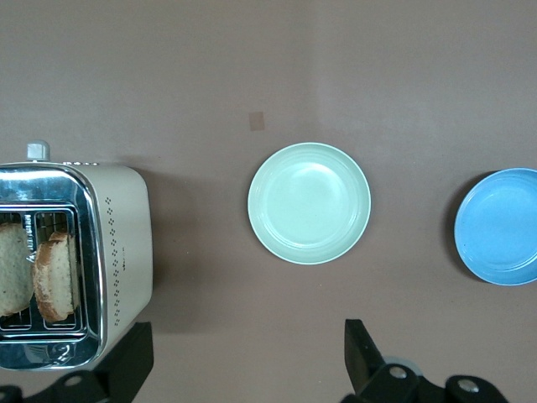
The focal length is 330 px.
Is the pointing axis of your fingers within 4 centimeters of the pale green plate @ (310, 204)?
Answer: no
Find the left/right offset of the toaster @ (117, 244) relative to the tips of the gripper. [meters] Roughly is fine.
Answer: Looks like 0.19 meters to the left.
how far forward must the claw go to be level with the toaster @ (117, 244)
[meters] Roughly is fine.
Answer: 0.25 meters along the approach axis.
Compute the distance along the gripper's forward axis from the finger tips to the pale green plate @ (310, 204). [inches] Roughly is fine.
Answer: It's 15 inches.
